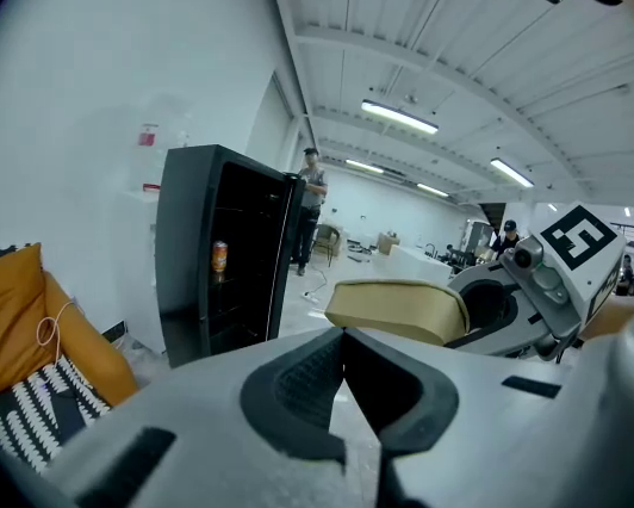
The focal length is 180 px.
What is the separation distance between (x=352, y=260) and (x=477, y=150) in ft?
10.98

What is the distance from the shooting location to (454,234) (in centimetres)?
439.4

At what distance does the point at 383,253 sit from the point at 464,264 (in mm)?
2375

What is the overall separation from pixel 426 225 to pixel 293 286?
14.113ft

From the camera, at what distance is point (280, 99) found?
8.167 feet

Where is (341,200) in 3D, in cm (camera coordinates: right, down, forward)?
(65.3, -145.5, 474.1)

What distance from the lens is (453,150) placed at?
8.670 ft

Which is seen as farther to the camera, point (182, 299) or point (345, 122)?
point (345, 122)

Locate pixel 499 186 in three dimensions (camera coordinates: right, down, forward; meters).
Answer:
(4.111, -1.492, 2.682)

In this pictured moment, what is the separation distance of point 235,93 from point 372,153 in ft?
12.88

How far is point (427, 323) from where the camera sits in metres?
0.12

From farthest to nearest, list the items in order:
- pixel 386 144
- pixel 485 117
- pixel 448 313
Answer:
pixel 386 144
pixel 485 117
pixel 448 313

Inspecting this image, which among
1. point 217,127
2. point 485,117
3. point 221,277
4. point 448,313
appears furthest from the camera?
point 485,117

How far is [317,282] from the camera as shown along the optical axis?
242.5 cm

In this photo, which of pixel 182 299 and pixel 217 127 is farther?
pixel 217 127

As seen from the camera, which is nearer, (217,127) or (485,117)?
(217,127)

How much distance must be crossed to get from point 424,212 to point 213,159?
5348mm

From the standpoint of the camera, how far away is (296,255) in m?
2.57

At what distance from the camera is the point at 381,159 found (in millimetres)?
4200

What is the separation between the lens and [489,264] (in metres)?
0.14

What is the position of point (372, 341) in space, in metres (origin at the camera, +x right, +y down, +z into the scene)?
(0.027, 0.045, 0.084)

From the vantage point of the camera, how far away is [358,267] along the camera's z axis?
3391mm

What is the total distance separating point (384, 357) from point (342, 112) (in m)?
3.97
